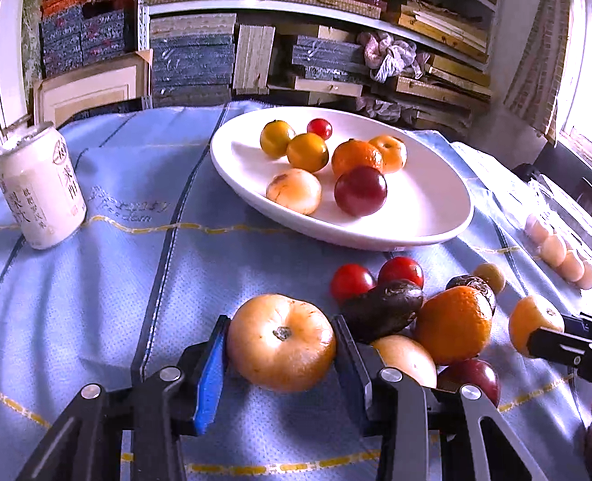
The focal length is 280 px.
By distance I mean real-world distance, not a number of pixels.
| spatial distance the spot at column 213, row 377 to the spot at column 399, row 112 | 60.9 inches. |
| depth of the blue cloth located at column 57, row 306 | 4.9 inches. |
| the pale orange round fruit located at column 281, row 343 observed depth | 3.9 inches. |
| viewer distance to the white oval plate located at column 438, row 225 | 8.6 inches. |
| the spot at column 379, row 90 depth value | 48.7 inches. |
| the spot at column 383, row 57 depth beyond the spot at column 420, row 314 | 37.1 inches. |
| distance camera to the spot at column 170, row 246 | 7.0 inches. |
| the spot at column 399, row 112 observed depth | 51.4 inches. |
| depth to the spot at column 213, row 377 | 3.2 inches. |
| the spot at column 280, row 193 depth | 7.4 inches. |
